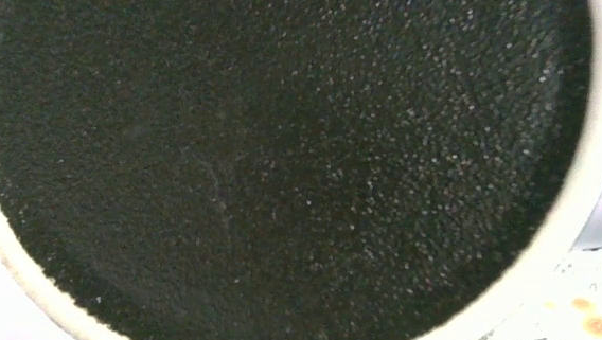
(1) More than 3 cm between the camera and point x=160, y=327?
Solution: Yes
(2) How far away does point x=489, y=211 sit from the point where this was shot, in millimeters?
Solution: Roughly 62 mm from the viewpoint.
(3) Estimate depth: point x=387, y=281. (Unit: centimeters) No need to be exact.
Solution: About 6 cm from the camera.
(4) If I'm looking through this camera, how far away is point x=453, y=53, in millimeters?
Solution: Roughly 65 mm.
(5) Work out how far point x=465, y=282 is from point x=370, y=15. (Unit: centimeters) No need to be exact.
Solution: I'd say 4 cm.
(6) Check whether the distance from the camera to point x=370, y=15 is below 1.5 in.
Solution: No
